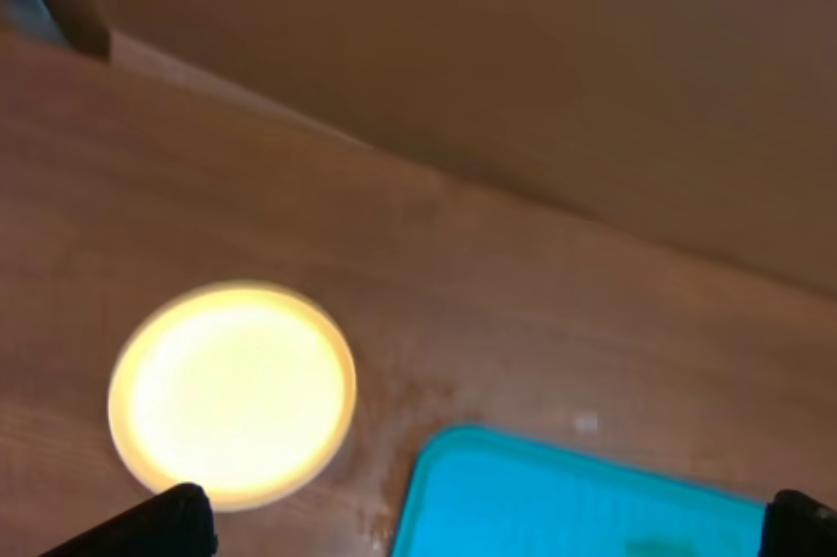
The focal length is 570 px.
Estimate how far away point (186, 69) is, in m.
0.631
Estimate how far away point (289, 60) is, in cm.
59.1
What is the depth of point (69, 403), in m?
0.446
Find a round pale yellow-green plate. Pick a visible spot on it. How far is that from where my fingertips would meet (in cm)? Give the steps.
Where the fingertips would meet: at (482, 515), depth ≈ 9.5 cm
Round pale yellow-green plate: at (232, 398), depth ≈ 47.2 cm
Ahead = object depth - fingertip depth = 47.2 - 9.5 = 37.7 cm
Right of the fingertips ≈ -21.3 cm
Down from the fingertips ≈ 3.7 cm
Straight-line distance = √(ahead² + right² + down²) = √(37.7² + (-21.3)² + 3.7²) = 43.5 cm
